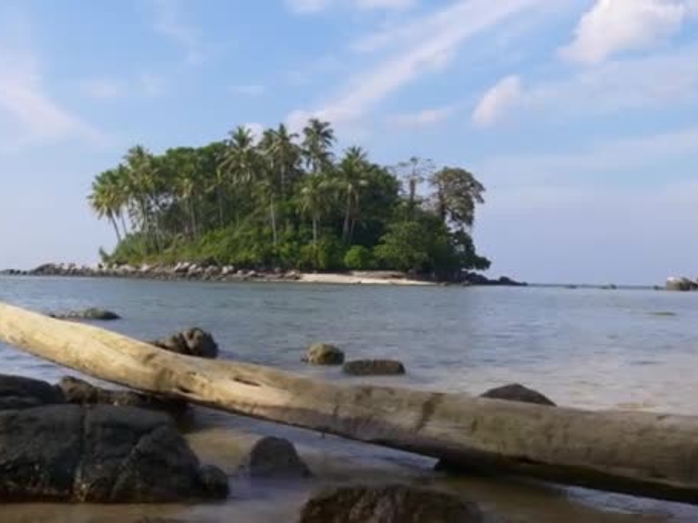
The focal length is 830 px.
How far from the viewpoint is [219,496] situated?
5.26 metres

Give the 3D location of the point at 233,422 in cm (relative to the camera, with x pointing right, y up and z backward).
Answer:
(-115, -160, -816)

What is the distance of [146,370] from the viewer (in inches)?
295

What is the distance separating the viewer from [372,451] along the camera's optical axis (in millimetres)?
6825

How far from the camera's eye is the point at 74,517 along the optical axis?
4.66 meters

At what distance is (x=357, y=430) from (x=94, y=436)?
1759 millimetres

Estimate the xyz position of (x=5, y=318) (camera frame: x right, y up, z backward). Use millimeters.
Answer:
(-4329, -724, -10290)

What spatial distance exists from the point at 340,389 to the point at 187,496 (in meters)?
1.37

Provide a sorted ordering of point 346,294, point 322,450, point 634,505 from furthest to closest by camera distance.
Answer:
1. point 346,294
2. point 322,450
3. point 634,505

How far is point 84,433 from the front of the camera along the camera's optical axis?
5.22 m

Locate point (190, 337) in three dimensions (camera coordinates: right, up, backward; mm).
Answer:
(-2669, -1277, -13849)

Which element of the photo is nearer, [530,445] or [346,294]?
[530,445]

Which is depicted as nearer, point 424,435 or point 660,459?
point 660,459

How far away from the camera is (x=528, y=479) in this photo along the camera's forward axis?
5676 millimetres

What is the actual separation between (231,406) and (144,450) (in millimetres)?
1468

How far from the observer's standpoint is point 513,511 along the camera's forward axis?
16.7 feet

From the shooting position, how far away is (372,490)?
4.58 m

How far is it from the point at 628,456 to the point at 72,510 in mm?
3171

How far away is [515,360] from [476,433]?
1052 centimetres

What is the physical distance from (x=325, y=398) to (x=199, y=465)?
104 centimetres

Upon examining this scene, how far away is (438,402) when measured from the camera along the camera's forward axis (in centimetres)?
546

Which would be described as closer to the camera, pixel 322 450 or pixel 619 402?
pixel 322 450

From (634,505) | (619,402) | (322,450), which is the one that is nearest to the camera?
(634,505)
